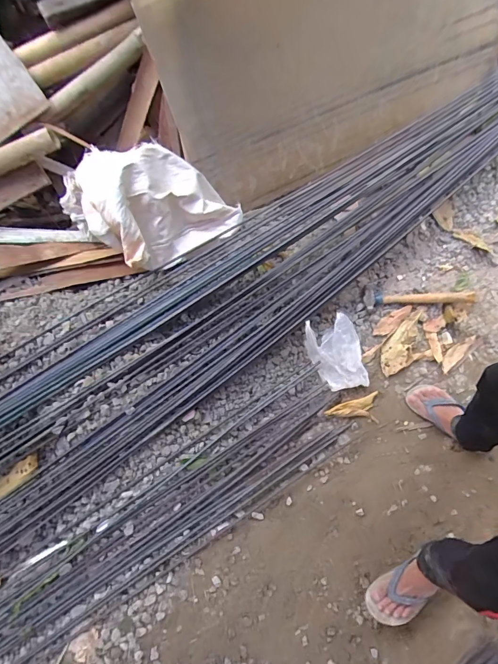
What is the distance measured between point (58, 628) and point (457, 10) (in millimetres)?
2285

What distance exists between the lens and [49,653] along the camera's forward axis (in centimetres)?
103.1

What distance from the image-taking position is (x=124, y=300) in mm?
1166

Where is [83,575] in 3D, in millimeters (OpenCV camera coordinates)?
(-479, 705, 1071)

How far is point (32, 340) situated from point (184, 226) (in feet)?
1.893

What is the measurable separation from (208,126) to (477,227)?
1.000 m

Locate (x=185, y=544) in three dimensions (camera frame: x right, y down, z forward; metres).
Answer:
(-0.186, 0.627, 1.091)

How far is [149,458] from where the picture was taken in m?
1.125

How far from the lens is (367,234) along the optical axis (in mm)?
1222

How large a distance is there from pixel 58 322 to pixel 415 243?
47.61 inches

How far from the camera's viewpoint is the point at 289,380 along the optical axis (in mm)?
1197

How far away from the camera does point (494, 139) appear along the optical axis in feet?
4.289

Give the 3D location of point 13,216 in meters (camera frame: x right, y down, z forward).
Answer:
(-0.790, -0.387, 1.278)

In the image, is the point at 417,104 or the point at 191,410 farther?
the point at 417,104

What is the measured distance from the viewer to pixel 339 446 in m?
1.157

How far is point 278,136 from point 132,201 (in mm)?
557

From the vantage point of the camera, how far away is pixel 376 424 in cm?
116.4

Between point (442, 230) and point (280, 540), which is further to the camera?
point (442, 230)

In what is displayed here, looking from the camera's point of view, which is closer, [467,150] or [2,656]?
[2,656]

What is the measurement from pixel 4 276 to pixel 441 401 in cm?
141.9

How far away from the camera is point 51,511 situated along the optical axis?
108.5 cm
